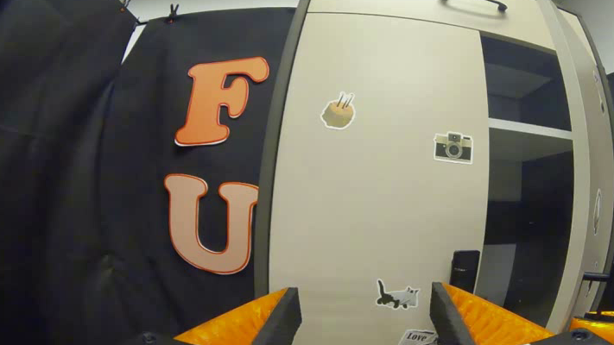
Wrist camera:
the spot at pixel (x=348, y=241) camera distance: 29.2 centimetres
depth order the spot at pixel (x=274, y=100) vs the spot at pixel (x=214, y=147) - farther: the spot at pixel (x=214, y=147)
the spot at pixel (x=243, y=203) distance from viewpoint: 74.5 centimetres
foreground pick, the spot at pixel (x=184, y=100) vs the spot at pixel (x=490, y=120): the spot at pixel (x=490, y=120)
